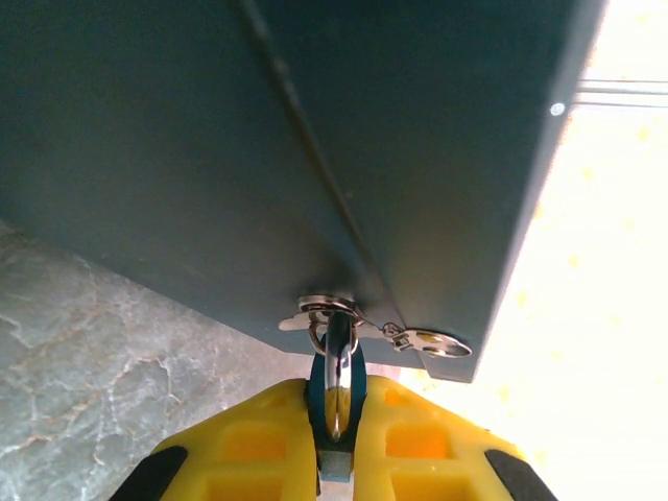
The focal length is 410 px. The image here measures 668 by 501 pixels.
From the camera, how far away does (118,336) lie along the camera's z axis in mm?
113

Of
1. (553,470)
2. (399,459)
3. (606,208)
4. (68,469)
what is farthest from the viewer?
(606,208)

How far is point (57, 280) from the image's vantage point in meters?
0.094

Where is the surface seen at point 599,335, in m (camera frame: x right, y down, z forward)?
(0.384, 0.119, 0.576)

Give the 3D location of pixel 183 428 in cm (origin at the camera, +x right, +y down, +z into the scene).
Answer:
(-5.2, 6.4, 14.7)

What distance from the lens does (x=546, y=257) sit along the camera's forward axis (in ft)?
2.042

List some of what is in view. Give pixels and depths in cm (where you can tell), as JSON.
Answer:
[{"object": "small silver ring", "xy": [444, 343]}, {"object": "metal hasp", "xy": [321, 308], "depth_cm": 7.8}, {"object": "grey marbled table", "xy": [94, 344], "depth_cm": 10.6}, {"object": "small blue padlock", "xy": [336, 381], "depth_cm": 7.2}]

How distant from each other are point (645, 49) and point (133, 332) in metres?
0.719

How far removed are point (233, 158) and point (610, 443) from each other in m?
0.686

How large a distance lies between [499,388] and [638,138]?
0.433m

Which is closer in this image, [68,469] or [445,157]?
[445,157]

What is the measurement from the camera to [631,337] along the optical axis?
0.564 meters

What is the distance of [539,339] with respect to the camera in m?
0.599

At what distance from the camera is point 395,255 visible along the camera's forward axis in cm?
5.8

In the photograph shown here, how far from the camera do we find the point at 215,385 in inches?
6.33

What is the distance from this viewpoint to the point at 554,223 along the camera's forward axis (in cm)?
62.9

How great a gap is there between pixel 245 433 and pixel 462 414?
24.11 inches

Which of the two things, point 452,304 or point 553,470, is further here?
point 553,470
